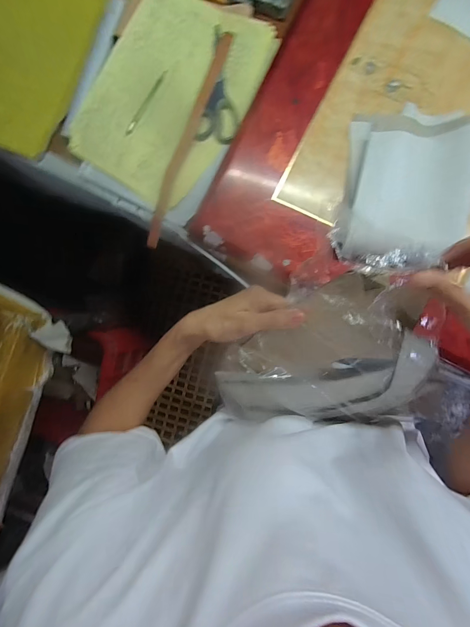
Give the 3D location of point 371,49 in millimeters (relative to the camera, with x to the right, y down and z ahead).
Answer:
(207, -399, 449)

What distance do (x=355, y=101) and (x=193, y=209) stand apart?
29.2 centimetres

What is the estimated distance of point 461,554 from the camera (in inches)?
7.16

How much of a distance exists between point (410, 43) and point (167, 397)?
1146mm

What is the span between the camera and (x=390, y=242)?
408mm

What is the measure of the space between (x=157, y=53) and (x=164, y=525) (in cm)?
67.0

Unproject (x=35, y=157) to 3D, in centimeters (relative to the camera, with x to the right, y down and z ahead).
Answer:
(-36.2, -28.3, 53.8)

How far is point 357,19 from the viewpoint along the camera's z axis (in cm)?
45.3

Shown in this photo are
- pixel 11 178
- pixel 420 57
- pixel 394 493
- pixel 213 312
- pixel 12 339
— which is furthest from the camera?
pixel 11 178

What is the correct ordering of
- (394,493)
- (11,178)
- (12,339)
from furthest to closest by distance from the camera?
(11,178)
(12,339)
(394,493)

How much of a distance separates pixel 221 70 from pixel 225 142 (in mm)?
119

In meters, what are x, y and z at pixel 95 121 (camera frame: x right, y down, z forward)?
(-0.238, -0.328, 0.508)

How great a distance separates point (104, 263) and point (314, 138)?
3.011ft

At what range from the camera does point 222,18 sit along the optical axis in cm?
50.4

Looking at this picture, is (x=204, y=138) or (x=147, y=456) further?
(x=204, y=138)

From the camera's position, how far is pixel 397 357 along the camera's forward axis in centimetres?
27.2

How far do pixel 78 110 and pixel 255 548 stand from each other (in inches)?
25.63

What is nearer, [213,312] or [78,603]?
[78,603]

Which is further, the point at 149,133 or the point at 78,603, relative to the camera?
the point at 149,133

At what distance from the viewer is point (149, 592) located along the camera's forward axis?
16.6 cm

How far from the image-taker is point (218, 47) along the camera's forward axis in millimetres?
498

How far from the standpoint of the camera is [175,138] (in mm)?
513

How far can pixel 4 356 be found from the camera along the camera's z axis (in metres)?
0.577
